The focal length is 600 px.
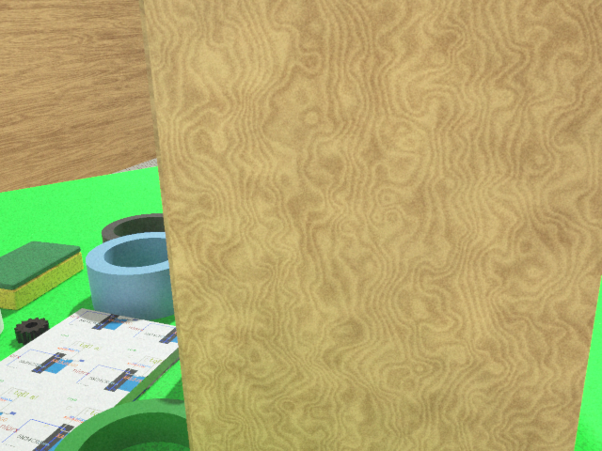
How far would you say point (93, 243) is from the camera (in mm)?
753

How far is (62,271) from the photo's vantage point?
64.3 centimetres

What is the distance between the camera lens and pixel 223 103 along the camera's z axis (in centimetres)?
21.6

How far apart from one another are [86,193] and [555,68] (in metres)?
0.882

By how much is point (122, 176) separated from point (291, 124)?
2.949ft

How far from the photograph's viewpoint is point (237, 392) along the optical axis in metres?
0.259

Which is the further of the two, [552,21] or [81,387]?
[81,387]

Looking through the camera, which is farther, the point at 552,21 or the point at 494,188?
the point at 494,188

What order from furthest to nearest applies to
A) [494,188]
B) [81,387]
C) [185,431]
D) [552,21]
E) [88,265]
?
[88,265] → [81,387] → [185,431] → [494,188] → [552,21]

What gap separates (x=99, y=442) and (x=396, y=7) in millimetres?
324

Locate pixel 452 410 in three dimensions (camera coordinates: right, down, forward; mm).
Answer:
(62, 75, 244)

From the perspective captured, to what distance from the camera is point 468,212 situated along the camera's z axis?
0.703 ft

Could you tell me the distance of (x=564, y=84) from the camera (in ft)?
0.637

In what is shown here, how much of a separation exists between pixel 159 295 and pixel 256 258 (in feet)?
1.140

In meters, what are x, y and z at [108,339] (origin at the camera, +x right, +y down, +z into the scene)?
(-0.163, 0.097, 0.510)

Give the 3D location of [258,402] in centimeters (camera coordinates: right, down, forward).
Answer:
(-1.8, 7.7, 25.9)

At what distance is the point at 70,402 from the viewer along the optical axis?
42.9 centimetres

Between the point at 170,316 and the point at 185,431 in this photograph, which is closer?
the point at 185,431

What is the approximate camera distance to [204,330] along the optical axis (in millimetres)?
251

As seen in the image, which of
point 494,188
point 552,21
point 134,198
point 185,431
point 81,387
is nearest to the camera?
point 552,21

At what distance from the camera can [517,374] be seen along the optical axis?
0.233m

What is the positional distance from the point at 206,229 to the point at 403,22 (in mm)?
106
